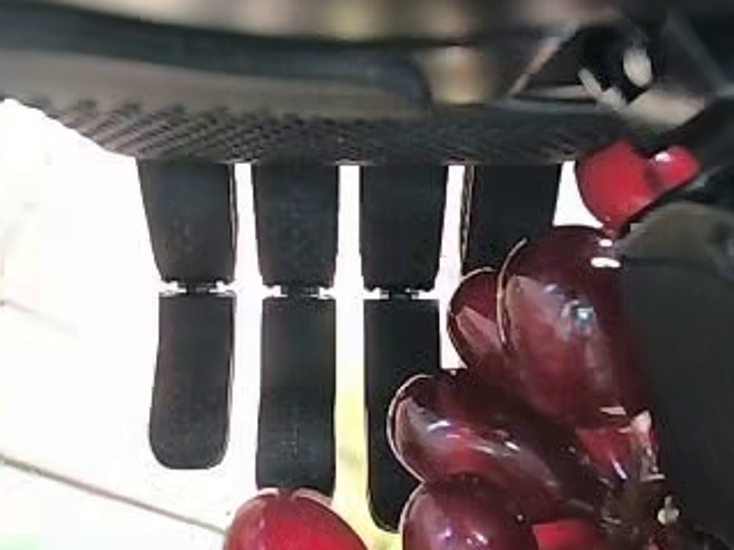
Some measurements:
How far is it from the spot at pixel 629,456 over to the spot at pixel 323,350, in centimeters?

6

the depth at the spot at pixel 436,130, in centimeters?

8

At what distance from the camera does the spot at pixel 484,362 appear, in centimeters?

9

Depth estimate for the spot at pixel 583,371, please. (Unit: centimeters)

8

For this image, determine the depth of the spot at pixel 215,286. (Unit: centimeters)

13

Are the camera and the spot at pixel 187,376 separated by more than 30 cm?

No

